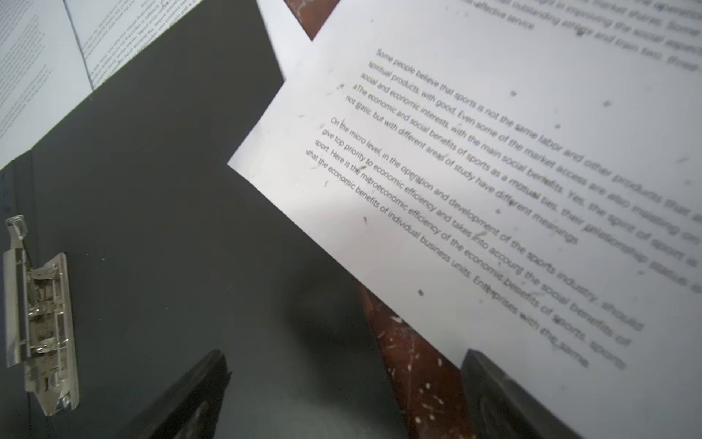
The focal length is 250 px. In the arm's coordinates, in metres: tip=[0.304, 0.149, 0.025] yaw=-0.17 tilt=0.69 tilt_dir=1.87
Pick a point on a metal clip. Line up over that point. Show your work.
Metal clip: pixel (55, 378)
Going straight down, the gripper lands at: (352, 347)
Gap right in the image ≈ -0.215 m
Gap up in the image ≈ -0.041 m
Image right, in the arm's axes = (cos(yaw), sin(yaw)) = (cos(-0.17), sin(-0.17)) = (0.986, -0.169)
Image up, in the arm's axes = (-sin(yaw), cos(yaw)) = (0.169, 0.986)
Move = gap right × image right + gap up × image up = -0.215 × (0.986, -0.169) + (-0.041) × (0.169, 0.986) = (-0.219, -0.004) m
Goal = tip + move = (0.304, 0.149) + (-0.219, -0.004) = (0.085, 0.145) m
Length of the move = √((-0.219)² + (-0.004)²) = 0.219 m
Lined up already (within 0.02 m)? 0.219 ≥ 0.02, so no
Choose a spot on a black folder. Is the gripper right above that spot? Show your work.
Black folder: pixel (196, 273)
Going straight down, the gripper lands at: (352, 347)
Gap right in the image ≈ -0.093 m
Gap up in the image ≈ 0.030 m
Image right, in the arm's axes = (cos(yaw), sin(yaw)) = (cos(-0.17), sin(-0.17)) = (0.986, -0.169)
Image up, in the arm's axes = (-sin(yaw), cos(yaw)) = (0.169, 0.986)
Move = gap right × image right + gap up × image up = -0.093 × (0.986, -0.169) + 0.030 × (0.169, 0.986) = (-0.087, 0.045) m
Goal = tip + move = (0.304, 0.149) + (-0.087, 0.045) = (0.217, 0.194) m
Length of the move = √((-0.087)² + 0.045²) = 0.098 m
Lined up (within 0.02 m)? 0.098 ≥ 0.02, so no
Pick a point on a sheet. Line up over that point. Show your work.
Sheet: pixel (474, 142)
Going straight down, the gripper lands at: (352, 347)
Gap right in the image ≈ 0.053 m
Gap up in the image ≈ 0.082 m
Image right, in the arm's axes = (cos(yaw), sin(yaw)) = (cos(-0.17), sin(-0.17)) = (0.986, -0.169)
Image up, in the arm's axes = (-sin(yaw), cos(yaw)) = (0.169, 0.986)
Move = gap right × image right + gap up × image up = 0.053 × (0.986, -0.169) + 0.082 × (0.169, 0.986) = (0.066, 0.072) m
Goal = tip + move = (0.304, 0.149) + (0.066, 0.072) = (0.370, 0.221) m
Length of the move = √(0.066² + 0.072²) = 0.098 m
Lined up already (within 0.02 m)? 0.098 ≥ 0.02, so no
